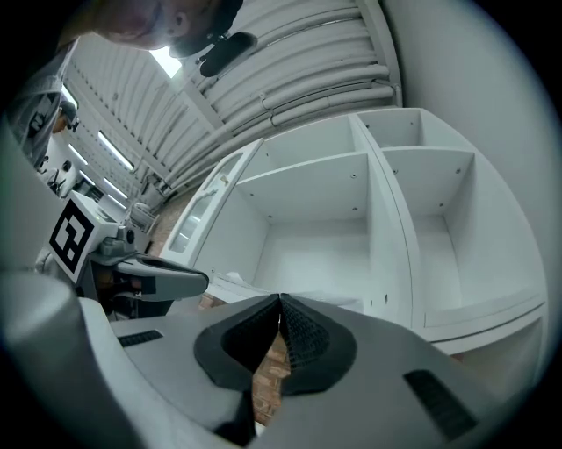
<question>How far apart are the spot at 215,155 and the spot at 262,128 in real space, point to point? Reply in plain English.</question>
<answer>A straight line from the spot at 215,155 to the spot at 262,128 would be 67.1 centimetres long.</answer>
<question>Is the spot at 215,155 farther from the camera than the spot at 403,197, or is it the other way around? Reply in plain English.</question>
<answer>Between the spot at 403,197 and the spot at 215,155, the one that lies farther from the camera is the spot at 215,155.</answer>
<question>Can you see whether the spot at 299,160 or the spot at 331,146 is farther from the camera? Reply in plain English.</question>
<answer>Of the spot at 299,160 and the spot at 331,146, the one sitting further away is the spot at 299,160.</answer>
<question>What is the true 3D distance from the spot at 366,281 to the spot at 227,109? Reply in plain English.</question>
<answer>distance from the spot at 366,281 to the spot at 227,109 is roughly 195.2 centimetres</answer>
<question>Who's farther from the camera here, the spot at 366,281 or the spot at 262,128? Reply in plain English.</question>
<answer>Comparing the spot at 366,281 with the spot at 262,128, the object at greater depth is the spot at 262,128.</answer>
<question>How far from the camera would you say the spot at 227,109 is? Reply in plain English.</question>
<answer>The distance from the camera to the spot at 227,109 is 117.8 centimetres.</answer>
